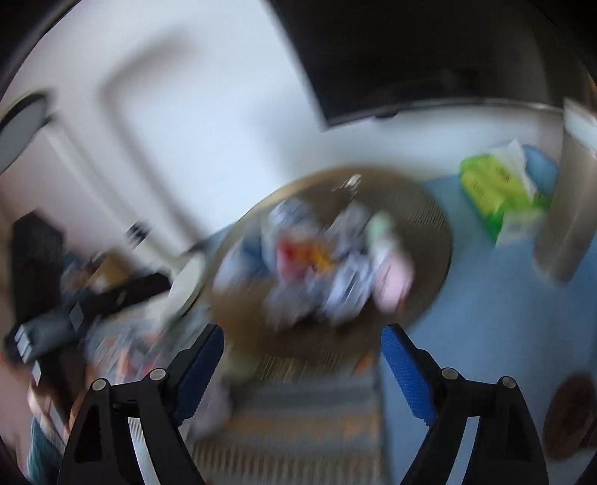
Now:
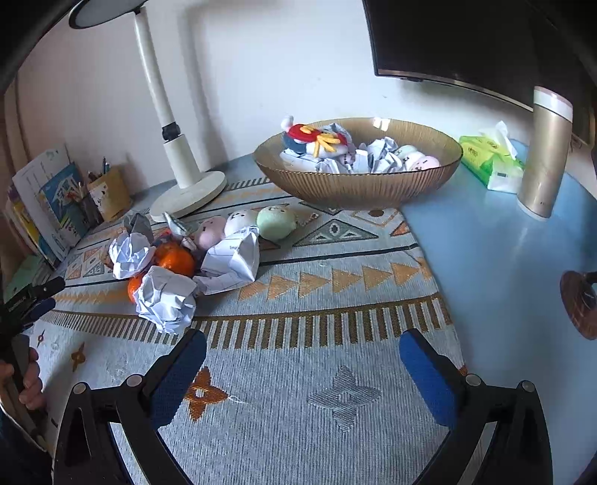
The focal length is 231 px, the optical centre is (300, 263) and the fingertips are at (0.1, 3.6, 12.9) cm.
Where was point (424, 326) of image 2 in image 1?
[357, 480]
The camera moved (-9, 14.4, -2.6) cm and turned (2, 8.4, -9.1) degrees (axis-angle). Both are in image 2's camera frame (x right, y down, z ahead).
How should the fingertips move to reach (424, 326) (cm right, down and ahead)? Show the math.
Match in image 1: (357, 480)
Lens distortion: too large to triangulate
Estimated depth ≈ 14.6 cm
Right of the camera ≈ 9.0 cm
Down from the camera ≈ 4.6 cm
From the fingertips = (right, down, depth) - fingertips = (9.0, 4.6, 14.6) - (0.1, 3.6, 12.9) = (8.9, 1.0, 1.7) cm
Between the fingers? no
